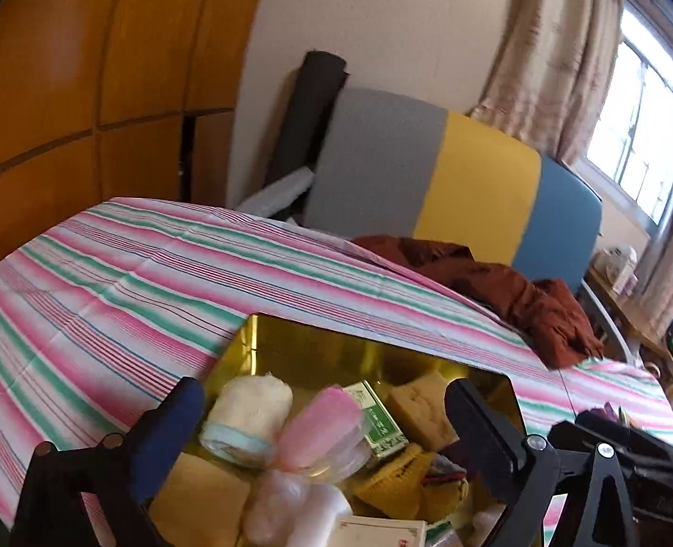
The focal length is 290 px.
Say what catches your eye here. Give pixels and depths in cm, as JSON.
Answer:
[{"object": "green box", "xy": [375, 414], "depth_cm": 21.6}, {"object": "gold tin", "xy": [316, 341], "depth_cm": 27.1}, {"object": "white roll", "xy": [250, 412], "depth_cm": 18.5}, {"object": "pink hair roller", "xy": [321, 429], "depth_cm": 16.1}]

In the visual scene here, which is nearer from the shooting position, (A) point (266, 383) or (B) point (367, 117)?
(A) point (266, 383)

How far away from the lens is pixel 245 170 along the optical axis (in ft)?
4.28

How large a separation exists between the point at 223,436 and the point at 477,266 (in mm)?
504

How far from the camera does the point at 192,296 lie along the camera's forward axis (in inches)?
12.96

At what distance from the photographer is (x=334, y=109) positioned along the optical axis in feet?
2.92

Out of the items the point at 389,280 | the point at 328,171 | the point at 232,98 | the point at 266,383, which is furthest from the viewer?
the point at 232,98

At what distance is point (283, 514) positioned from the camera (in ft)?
0.40

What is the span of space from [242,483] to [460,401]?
5.69 inches

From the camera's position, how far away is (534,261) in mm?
878

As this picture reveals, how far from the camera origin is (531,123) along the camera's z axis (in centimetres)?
85.4

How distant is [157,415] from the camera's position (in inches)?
2.83

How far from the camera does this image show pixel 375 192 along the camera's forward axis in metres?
0.93

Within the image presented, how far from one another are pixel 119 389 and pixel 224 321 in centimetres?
14.4

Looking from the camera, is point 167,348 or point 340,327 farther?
point 340,327

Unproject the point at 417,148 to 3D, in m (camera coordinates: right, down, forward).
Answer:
(0.268, -0.414, 0.864)

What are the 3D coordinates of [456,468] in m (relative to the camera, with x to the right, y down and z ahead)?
(0.088, 0.136, 0.159)

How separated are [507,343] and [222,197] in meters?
1.33
